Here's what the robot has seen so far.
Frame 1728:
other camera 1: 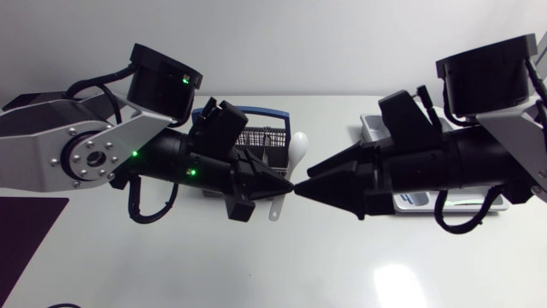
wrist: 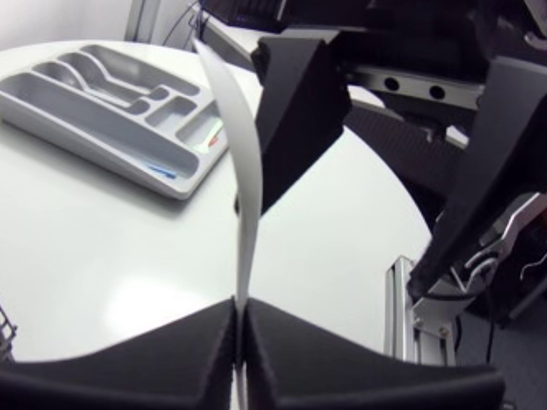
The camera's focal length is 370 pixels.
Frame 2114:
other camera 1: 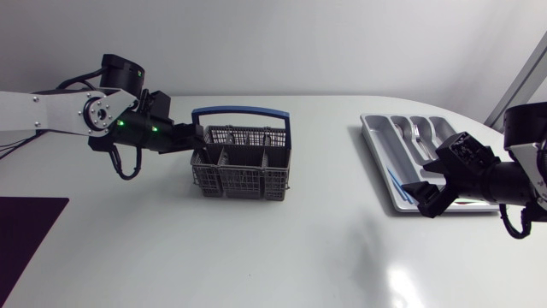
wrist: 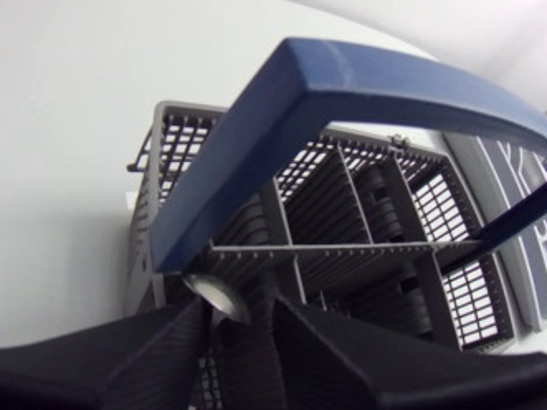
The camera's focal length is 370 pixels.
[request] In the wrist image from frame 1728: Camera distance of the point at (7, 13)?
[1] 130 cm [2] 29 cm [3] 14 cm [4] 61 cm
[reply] 4
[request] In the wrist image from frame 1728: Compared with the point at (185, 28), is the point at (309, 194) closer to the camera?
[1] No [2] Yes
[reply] 2
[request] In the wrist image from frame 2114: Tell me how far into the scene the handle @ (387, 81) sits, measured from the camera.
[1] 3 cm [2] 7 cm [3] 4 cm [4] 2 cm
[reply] 2
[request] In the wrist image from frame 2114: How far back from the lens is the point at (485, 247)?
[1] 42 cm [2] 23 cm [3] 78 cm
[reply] 2
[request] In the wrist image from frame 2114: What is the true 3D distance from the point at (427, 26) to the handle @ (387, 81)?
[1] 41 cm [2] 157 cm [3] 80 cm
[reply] 3
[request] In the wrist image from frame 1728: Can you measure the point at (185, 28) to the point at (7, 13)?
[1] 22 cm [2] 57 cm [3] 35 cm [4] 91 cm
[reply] 4
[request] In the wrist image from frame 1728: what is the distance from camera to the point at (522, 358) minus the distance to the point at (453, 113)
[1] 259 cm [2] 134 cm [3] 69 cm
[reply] 2
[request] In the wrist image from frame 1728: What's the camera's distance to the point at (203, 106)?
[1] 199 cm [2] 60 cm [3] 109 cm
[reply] 2
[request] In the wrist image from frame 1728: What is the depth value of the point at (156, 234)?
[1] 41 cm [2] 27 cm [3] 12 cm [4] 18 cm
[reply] 1
